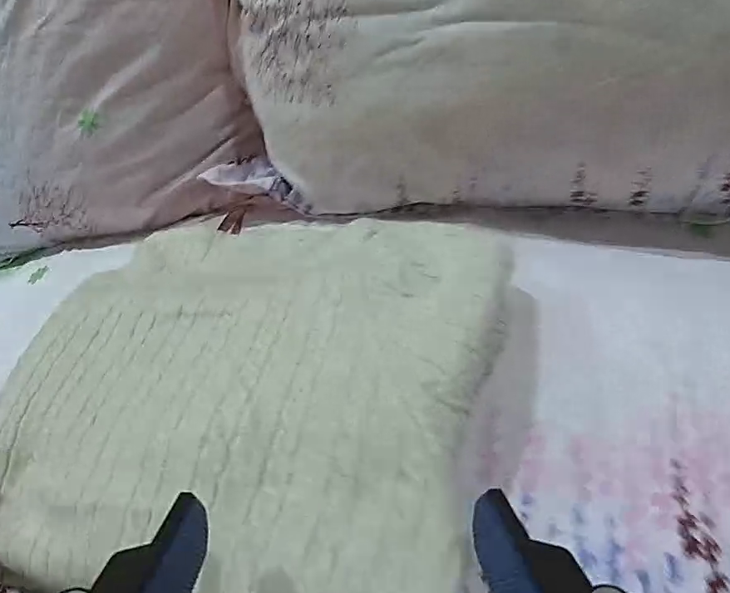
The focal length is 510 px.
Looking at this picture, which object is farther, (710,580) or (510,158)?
(510,158)

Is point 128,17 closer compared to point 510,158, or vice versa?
point 510,158

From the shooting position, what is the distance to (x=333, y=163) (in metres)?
0.34

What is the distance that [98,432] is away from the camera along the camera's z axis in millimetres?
170

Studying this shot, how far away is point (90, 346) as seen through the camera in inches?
8.31

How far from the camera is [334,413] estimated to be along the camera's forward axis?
0.17m

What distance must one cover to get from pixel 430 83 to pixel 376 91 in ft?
0.11

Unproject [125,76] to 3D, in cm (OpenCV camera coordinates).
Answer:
(-18.6, -18.3, 34.9)

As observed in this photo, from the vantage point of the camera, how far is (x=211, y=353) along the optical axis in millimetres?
197

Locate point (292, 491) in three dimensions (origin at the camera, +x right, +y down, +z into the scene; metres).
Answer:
(-0.022, 0.059, 0.146)

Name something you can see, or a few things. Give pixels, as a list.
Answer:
- cream cable-knit sweater (262, 408)

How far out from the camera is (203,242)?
34.9cm

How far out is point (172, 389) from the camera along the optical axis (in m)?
0.18

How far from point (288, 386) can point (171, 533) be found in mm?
90

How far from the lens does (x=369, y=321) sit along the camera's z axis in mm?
200

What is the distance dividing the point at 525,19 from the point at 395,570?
26.2cm

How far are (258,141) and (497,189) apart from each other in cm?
21.5

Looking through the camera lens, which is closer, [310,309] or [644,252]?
[310,309]
